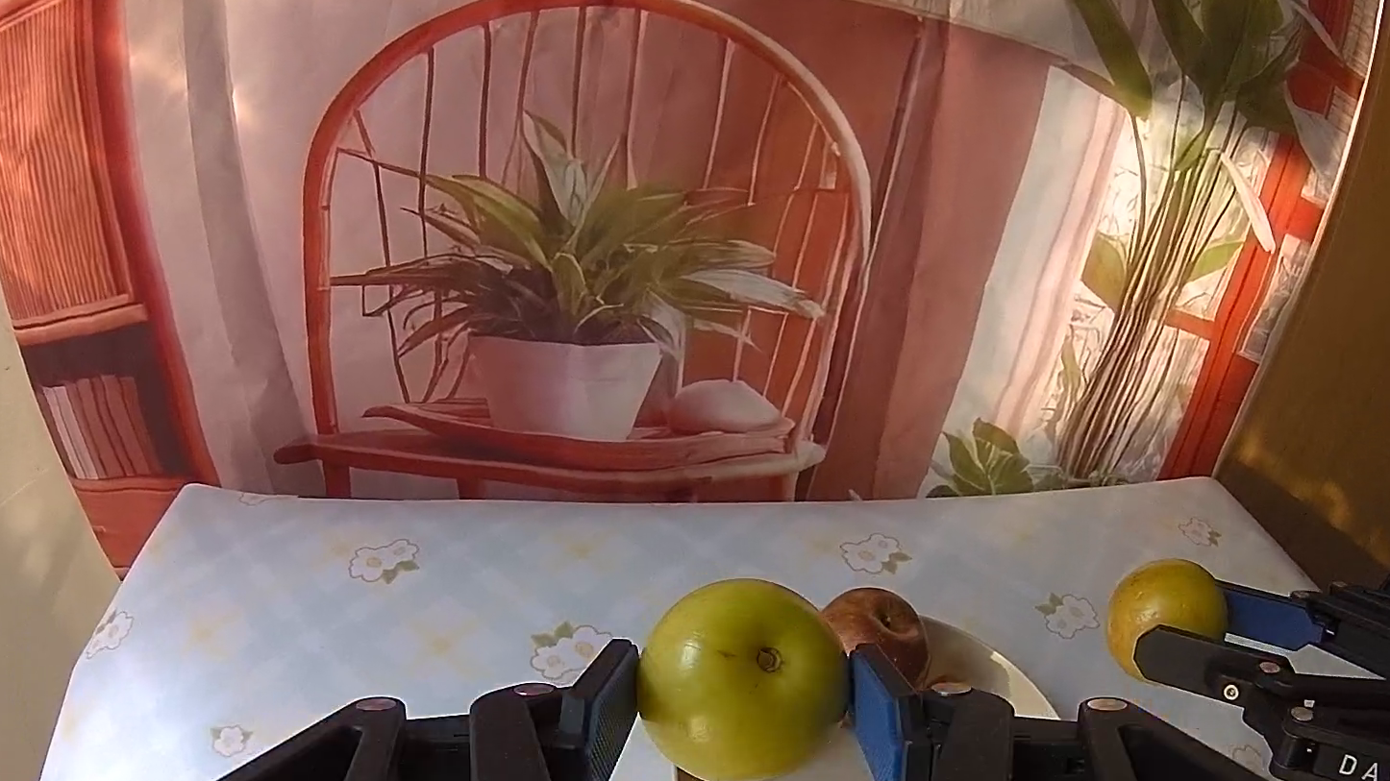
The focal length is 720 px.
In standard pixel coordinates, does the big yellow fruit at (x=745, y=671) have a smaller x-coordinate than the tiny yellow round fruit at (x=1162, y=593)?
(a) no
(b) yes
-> b
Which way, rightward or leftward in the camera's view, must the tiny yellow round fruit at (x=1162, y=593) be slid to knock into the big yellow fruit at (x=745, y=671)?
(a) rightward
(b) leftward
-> b
